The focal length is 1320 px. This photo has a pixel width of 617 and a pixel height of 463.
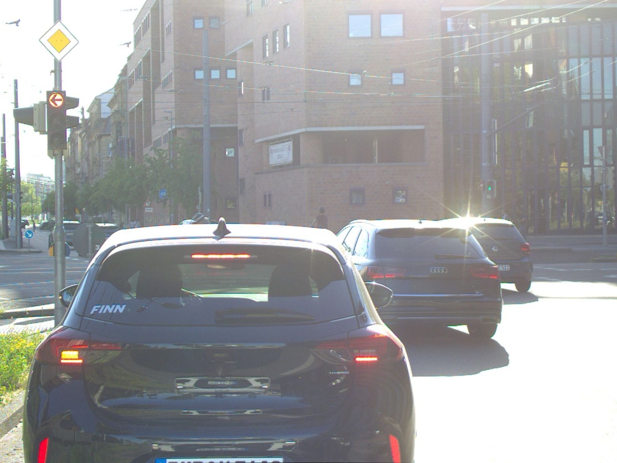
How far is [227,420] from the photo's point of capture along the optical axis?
17.4ft

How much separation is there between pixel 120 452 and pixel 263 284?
972mm

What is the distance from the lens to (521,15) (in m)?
75.6

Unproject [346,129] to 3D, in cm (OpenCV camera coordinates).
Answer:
(218, -582, 7594)

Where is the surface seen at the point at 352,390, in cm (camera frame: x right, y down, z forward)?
(18, 65, 540)

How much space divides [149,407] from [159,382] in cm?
15

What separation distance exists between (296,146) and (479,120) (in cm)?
1166

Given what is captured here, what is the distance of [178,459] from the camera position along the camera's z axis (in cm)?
527

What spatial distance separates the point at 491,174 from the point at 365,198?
7181mm

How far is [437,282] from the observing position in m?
14.6

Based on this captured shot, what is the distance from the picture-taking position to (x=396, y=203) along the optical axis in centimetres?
7465

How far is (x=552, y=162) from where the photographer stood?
79.0 metres

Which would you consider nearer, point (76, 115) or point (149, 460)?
point (149, 460)

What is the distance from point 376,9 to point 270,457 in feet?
232

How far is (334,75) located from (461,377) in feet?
207

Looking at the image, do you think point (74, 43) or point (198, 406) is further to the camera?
point (74, 43)

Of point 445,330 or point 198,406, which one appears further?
point 445,330

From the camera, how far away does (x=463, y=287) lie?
48.1 ft

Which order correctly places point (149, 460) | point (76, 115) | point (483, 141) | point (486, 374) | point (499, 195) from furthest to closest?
point (483, 141) → point (499, 195) → point (76, 115) → point (486, 374) → point (149, 460)

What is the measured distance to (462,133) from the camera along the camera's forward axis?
74.7m

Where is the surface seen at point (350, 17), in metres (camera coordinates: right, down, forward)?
(2.36, -12.00, 74.56)

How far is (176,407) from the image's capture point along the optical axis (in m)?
5.38

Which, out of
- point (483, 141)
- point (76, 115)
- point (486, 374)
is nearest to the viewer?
point (486, 374)
